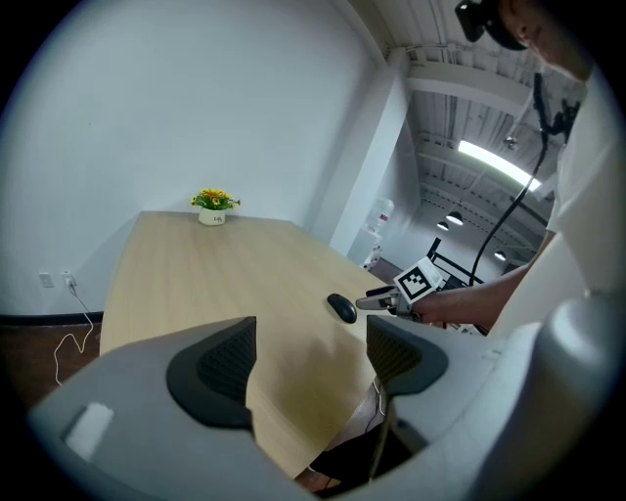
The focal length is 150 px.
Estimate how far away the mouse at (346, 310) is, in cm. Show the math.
Real size: about 10.7 cm
Edge pixels: (330, 294), (355, 319)
Apparent size = sqrt((355 - 330)^2 + (319 - 294)^2) = 35 px
Distance = focal length * real size / apparent size = 150 * 10.7 / 35 = 45.9 cm
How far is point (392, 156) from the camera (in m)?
2.104
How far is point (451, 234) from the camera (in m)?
3.922
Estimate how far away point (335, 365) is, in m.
0.265
